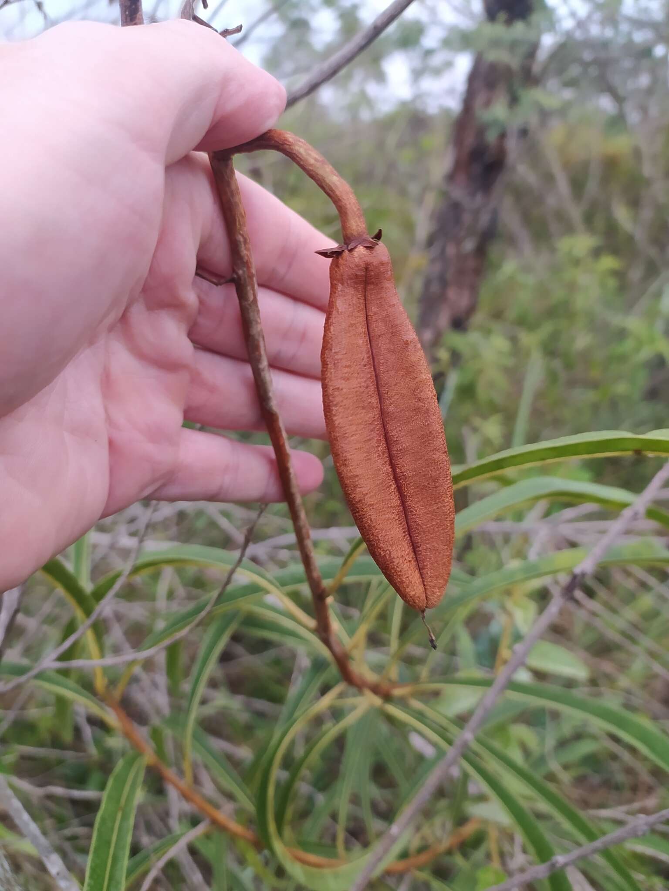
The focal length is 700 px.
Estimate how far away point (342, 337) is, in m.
0.159
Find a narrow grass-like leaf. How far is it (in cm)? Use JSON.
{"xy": [202, 675], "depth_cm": 24.0}
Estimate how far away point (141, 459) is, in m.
0.231
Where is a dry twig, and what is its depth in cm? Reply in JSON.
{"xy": [264, 375], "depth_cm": 19.7}
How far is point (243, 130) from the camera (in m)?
0.177
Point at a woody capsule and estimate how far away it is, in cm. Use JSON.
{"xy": [380, 401], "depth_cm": 16.1}
